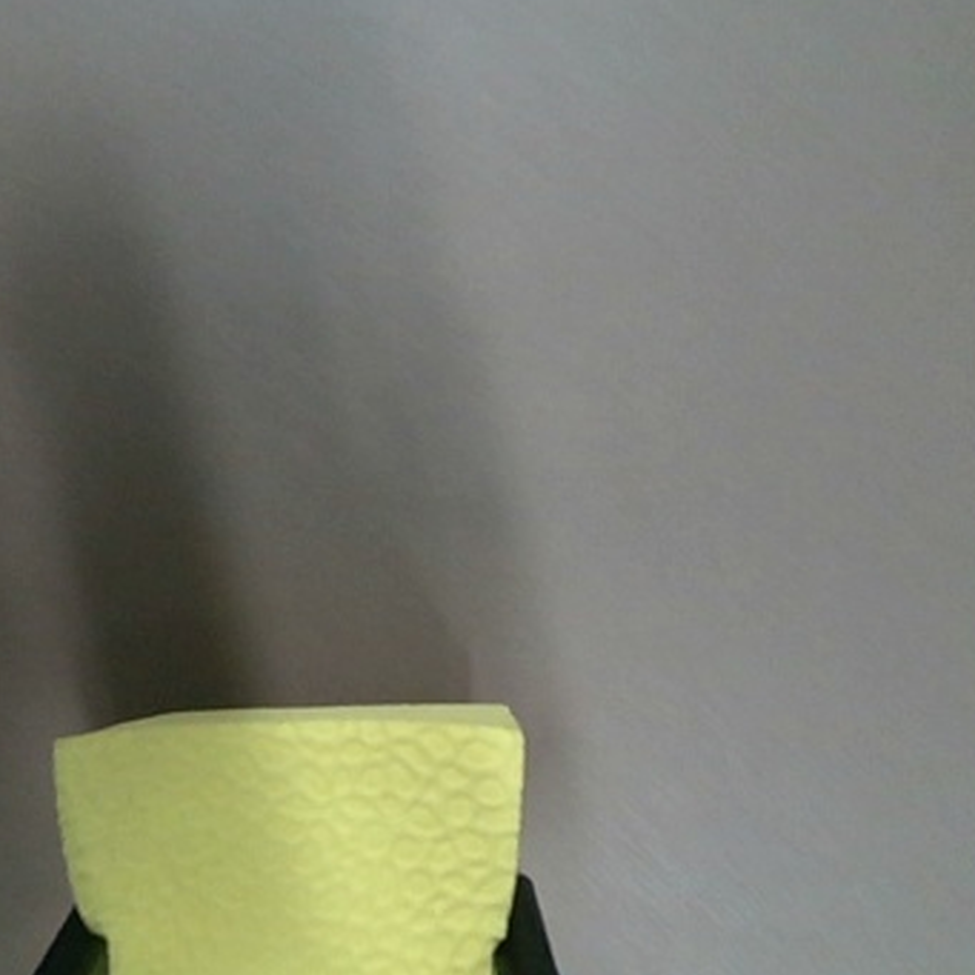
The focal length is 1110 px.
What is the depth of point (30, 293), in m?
0.23
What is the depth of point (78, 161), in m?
0.23
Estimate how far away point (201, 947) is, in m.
0.13
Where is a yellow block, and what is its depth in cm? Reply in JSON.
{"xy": [293, 876], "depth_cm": 13.0}
